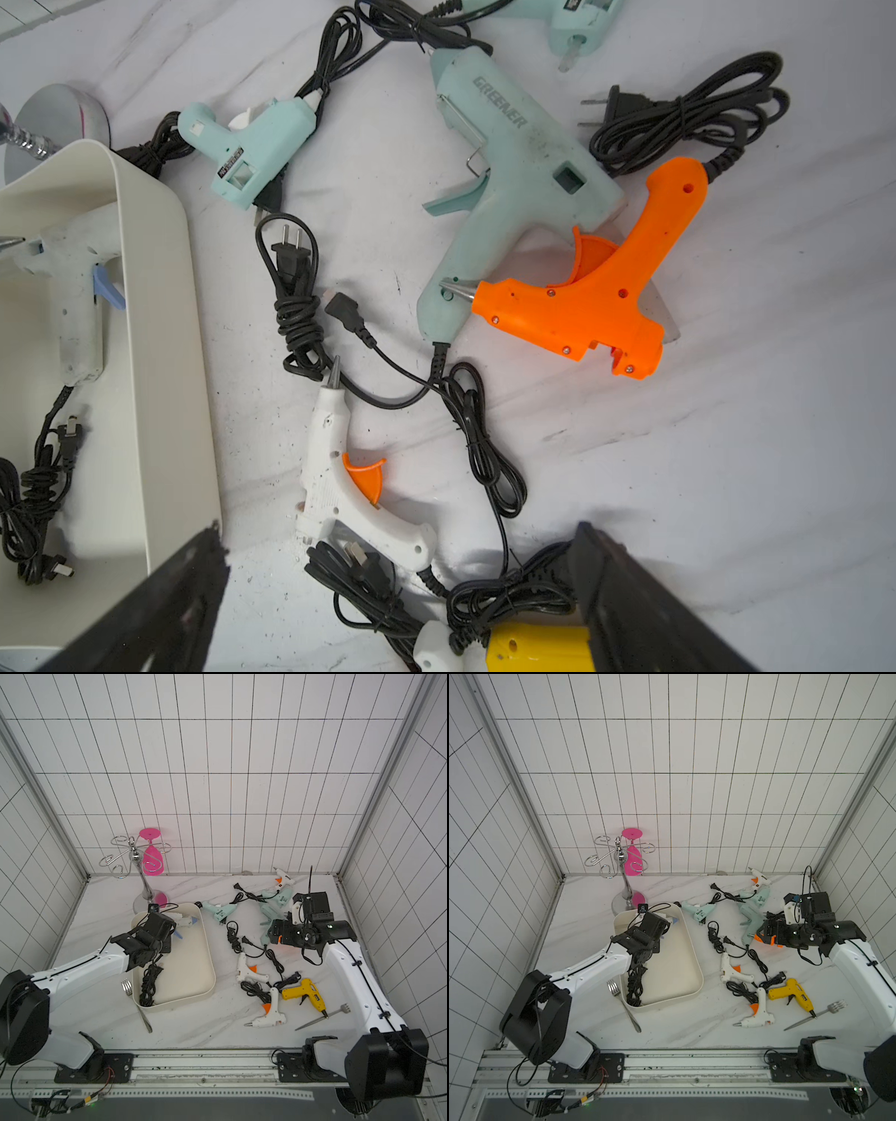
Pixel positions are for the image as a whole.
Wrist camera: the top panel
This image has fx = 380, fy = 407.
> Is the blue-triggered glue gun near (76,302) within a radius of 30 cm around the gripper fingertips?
No
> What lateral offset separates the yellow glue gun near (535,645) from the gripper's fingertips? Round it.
Right by 8 cm
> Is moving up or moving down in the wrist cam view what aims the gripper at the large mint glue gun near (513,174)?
Up
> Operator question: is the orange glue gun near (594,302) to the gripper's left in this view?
No
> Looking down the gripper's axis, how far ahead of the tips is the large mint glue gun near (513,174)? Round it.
19 cm
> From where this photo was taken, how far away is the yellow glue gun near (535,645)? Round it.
22 cm
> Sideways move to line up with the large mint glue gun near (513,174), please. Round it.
Right by 7 cm
